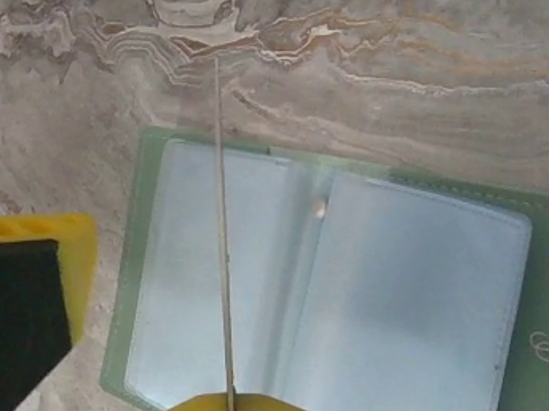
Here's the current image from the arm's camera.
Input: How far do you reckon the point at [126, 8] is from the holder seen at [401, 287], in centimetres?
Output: 16.8 cm
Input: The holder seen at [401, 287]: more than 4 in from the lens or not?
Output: yes
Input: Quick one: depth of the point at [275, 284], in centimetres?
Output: 20.3 cm
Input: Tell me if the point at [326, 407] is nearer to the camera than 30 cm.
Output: yes
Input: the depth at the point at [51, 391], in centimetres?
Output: 27.5 cm
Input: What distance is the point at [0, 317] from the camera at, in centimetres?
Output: 15.7 cm
